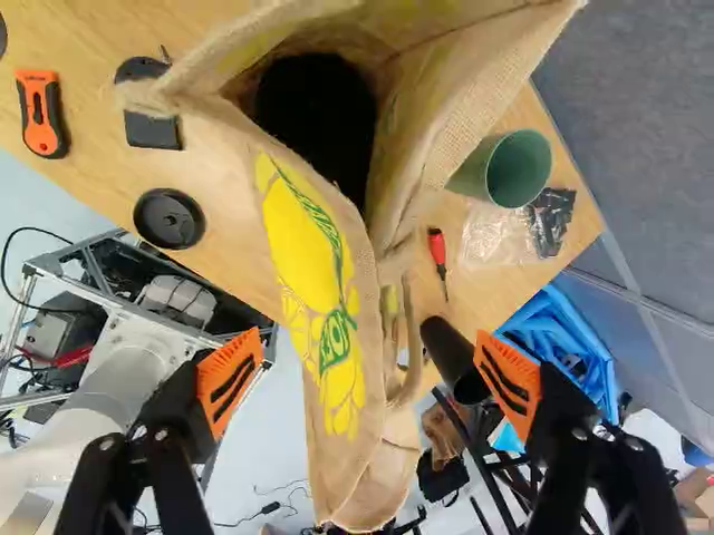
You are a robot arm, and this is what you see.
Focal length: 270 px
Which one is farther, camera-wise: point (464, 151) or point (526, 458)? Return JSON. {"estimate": "point (526, 458)"}
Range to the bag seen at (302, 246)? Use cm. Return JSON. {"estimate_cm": 31.4}
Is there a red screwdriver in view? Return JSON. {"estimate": true}
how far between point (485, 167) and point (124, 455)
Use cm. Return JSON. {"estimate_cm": 35.1}
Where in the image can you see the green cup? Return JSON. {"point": [519, 167]}
